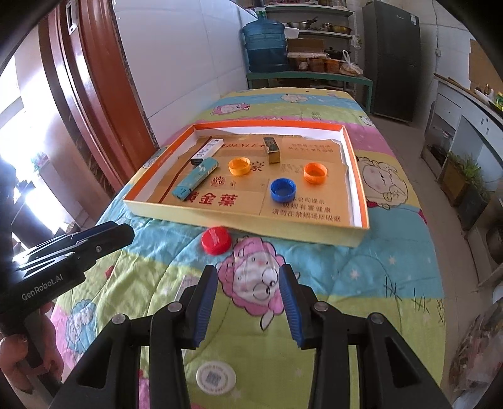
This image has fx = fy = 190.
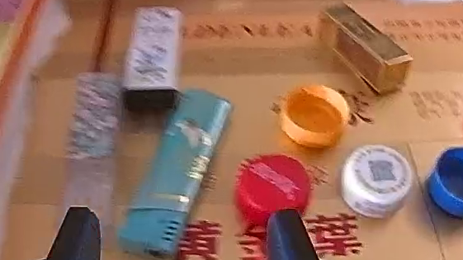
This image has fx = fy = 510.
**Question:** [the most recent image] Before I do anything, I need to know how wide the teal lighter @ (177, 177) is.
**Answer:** Looks like 2.2 centimeters.

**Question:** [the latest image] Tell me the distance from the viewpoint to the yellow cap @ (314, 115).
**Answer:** Around 22.9 centimeters.

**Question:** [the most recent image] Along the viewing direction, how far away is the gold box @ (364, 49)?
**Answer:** Estimated at 24.6 centimeters.

